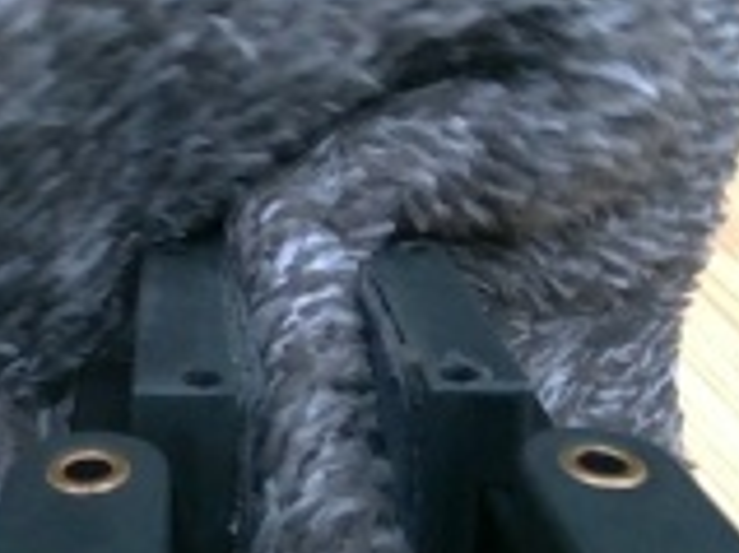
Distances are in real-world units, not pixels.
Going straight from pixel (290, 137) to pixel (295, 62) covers 0.007 meters.
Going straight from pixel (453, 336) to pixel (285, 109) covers 0.025 meters.
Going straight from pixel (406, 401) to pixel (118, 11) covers 0.039 meters.
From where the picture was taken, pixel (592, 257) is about 0.112 meters away.
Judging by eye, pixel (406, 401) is 0.079 meters from the camera.
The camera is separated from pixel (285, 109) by 0.089 meters.
